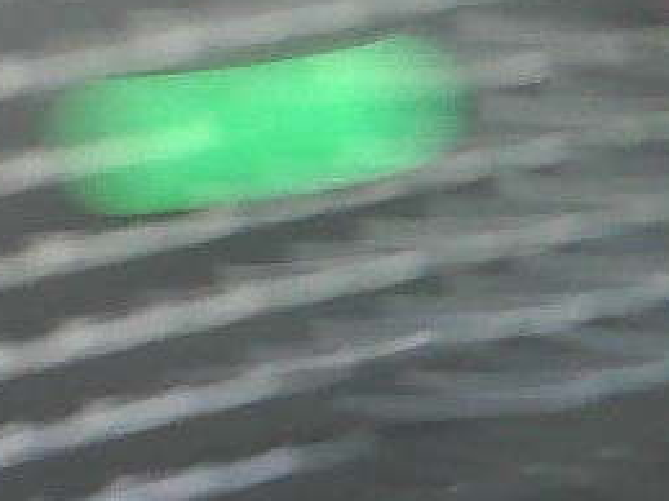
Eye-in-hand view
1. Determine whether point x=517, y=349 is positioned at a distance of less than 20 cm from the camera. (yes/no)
no
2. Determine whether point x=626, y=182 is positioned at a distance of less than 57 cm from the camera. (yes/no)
yes
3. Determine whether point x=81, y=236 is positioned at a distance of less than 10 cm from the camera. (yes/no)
no
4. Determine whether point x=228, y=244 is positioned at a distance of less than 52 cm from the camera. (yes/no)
yes
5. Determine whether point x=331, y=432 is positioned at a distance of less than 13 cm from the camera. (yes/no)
no
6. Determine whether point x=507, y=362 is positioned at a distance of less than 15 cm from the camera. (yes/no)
no
